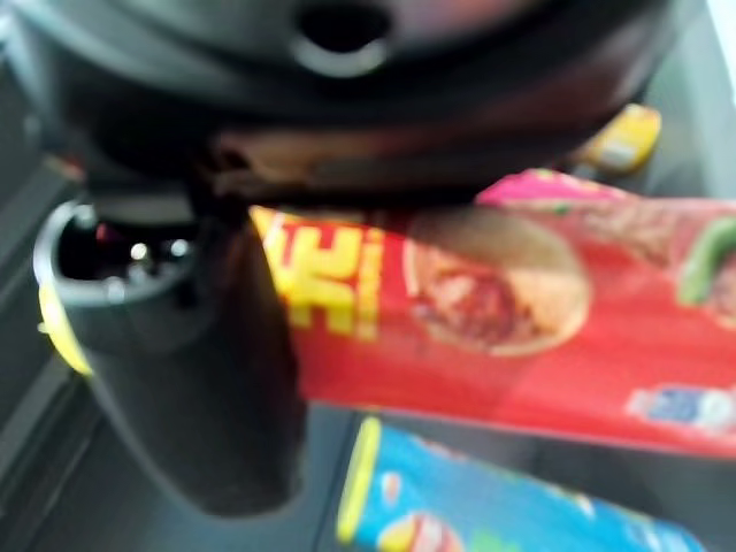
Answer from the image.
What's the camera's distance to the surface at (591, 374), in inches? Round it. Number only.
3
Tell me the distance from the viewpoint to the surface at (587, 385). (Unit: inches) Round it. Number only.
3
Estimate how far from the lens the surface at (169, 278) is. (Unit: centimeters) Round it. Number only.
5
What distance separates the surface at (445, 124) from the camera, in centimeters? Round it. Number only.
5
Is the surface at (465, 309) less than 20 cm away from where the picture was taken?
yes
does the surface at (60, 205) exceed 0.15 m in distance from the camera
yes
